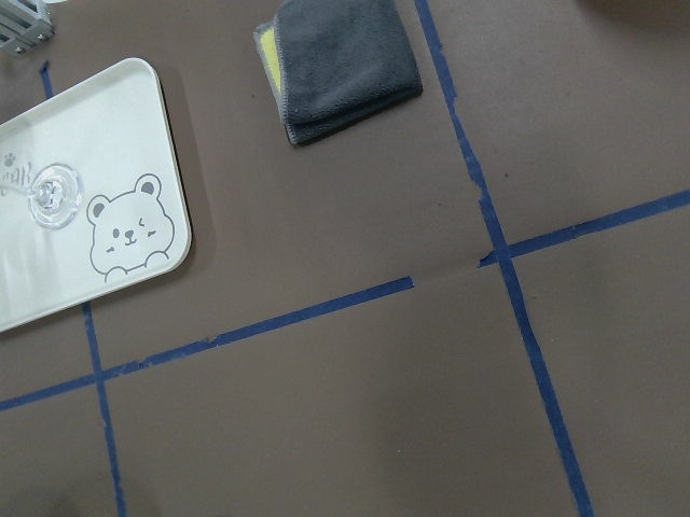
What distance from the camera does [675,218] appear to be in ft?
1.132

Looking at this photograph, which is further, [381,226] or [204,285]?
[204,285]

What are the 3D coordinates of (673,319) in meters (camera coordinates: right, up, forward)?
(0.224, -0.043, 0.340)

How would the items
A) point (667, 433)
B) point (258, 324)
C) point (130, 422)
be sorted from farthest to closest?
point (130, 422)
point (258, 324)
point (667, 433)

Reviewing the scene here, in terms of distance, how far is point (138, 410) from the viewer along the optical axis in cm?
47.2

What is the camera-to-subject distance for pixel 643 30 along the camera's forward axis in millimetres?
363

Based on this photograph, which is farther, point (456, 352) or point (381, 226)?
point (381, 226)

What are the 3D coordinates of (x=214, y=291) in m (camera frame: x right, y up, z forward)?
(-0.121, -0.032, 0.458)

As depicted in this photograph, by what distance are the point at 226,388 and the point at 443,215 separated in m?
0.242

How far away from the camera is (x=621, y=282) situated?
1.155ft

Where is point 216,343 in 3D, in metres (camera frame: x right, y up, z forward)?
(-0.118, -0.078, 0.452)

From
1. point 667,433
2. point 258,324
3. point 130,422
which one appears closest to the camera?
point 667,433

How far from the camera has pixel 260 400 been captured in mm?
433

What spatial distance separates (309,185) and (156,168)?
0.538 feet

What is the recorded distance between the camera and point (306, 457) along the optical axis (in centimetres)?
41.4

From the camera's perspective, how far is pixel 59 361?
1.665ft

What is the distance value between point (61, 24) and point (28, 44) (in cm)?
4.4

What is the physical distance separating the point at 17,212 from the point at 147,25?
0.247 metres

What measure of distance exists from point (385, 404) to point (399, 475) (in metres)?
0.055

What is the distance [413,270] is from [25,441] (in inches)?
17.31

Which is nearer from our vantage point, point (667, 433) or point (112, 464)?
point (667, 433)

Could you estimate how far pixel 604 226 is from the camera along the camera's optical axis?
0.359 metres

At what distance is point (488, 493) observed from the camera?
0.367m
